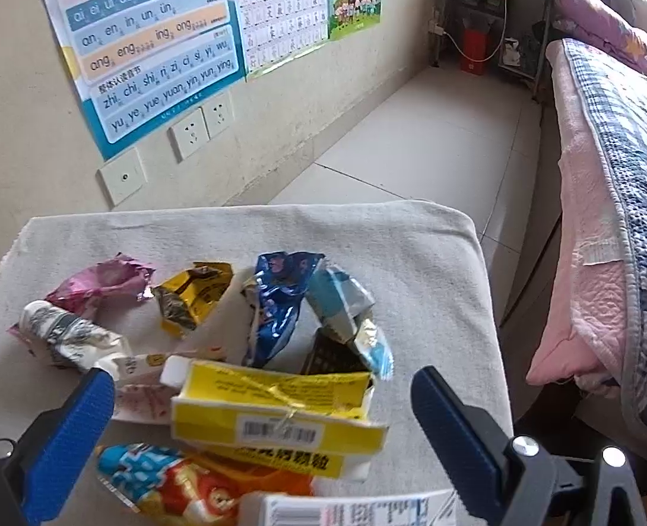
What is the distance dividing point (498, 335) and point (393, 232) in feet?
1.775

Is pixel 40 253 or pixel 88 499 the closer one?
pixel 88 499

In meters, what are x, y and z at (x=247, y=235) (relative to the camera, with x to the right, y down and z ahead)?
(-0.074, -0.027, 0.354)

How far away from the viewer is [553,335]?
13.58 inches

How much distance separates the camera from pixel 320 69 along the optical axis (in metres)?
1.026

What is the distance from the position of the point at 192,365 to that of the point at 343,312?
9.5 centimetres

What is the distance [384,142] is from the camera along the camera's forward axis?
129.9 centimetres

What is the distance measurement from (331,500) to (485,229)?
102.8 cm

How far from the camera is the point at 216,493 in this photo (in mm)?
169

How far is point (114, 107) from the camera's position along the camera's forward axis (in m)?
0.522

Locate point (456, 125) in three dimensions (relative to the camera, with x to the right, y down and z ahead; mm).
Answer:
(584, -578, 1417)

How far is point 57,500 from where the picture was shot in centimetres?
5.4

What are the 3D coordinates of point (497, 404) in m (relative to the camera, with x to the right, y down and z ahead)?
(0.140, 0.108, 0.248)

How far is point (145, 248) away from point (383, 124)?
4.089ft

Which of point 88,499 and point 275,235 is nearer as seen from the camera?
point 88,499

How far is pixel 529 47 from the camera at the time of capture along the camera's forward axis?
5.232 feet

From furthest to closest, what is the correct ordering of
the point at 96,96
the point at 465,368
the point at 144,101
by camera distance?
the point at 144,101 > the point at 96,96 > the point at 465,368

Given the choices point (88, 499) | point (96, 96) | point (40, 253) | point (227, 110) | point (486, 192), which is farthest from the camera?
point (486, 192)

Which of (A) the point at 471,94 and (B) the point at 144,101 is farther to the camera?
(A) the point at 471,94

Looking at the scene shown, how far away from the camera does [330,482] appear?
0.214m

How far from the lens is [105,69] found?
1.534 feet

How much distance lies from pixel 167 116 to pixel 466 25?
1.948 meters

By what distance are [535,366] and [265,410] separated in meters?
0.306
